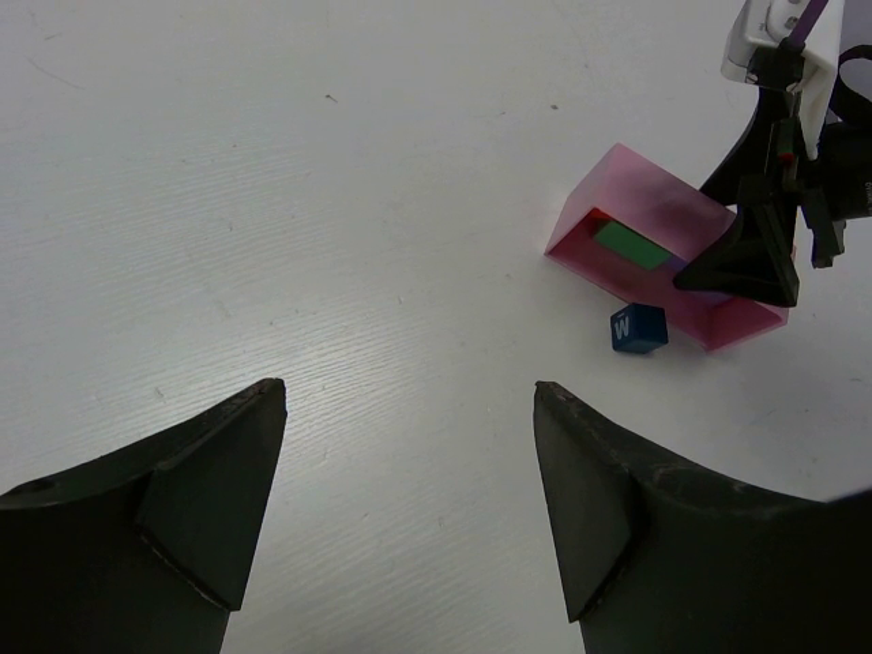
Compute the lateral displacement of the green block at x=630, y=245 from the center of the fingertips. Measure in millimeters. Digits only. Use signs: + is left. -153
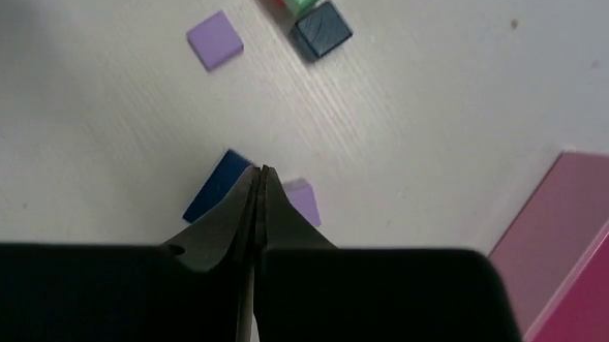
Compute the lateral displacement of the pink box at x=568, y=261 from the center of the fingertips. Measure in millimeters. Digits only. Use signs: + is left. -186
